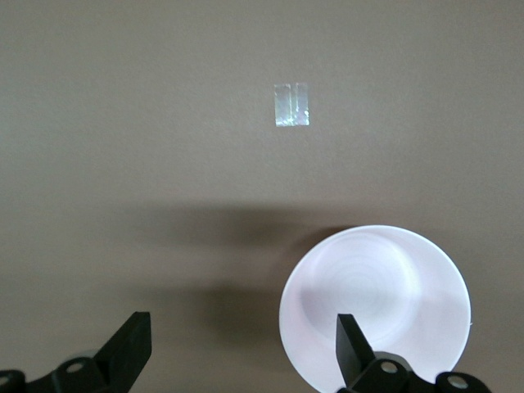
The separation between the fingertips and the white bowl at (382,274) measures 12.0 cm.
